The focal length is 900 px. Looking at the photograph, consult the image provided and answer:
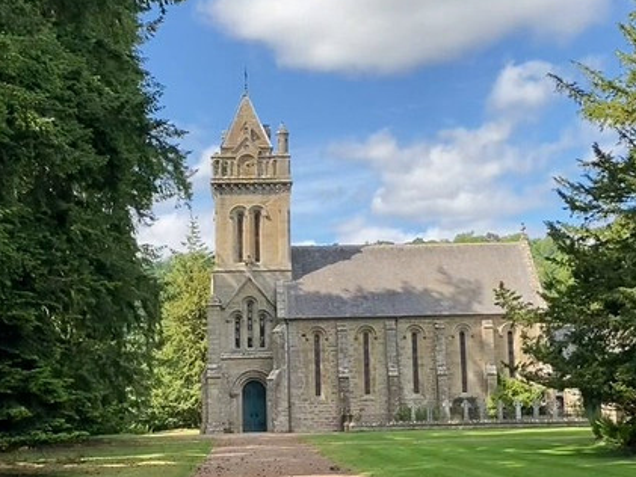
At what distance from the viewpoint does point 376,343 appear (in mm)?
53471

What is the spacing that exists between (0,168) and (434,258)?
41360 millimetres

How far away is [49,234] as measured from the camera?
18974mm

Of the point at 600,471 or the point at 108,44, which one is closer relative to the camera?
the point at 600,471

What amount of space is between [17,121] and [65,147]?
113 centimetres

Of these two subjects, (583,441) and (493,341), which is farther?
(493,341)

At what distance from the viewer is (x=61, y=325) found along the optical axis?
67.1 ft

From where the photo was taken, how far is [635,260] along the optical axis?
21158mm

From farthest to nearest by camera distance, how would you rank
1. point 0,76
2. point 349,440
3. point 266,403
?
point 266,403
point 349,440
point 0,76

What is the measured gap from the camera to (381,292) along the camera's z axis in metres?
55.0

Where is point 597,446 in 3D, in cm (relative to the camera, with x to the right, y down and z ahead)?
(784, 583, 2535)

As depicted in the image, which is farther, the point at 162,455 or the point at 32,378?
the point at 162,455

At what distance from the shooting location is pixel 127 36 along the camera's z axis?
82.3ft

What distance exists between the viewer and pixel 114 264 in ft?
71.0

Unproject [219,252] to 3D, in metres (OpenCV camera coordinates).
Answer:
(-5.95, 0.88, 54.74)

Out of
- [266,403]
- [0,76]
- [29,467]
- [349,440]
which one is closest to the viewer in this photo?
[0,76]

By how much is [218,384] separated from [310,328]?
6.23 m

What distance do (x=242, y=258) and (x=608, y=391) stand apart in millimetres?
35569

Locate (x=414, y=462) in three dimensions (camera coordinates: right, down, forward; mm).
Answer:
(2243, 5209, 20943)

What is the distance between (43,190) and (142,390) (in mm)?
15090

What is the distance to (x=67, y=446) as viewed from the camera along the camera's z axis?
33.3 meters

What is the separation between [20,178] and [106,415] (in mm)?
8757

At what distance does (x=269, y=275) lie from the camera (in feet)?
180
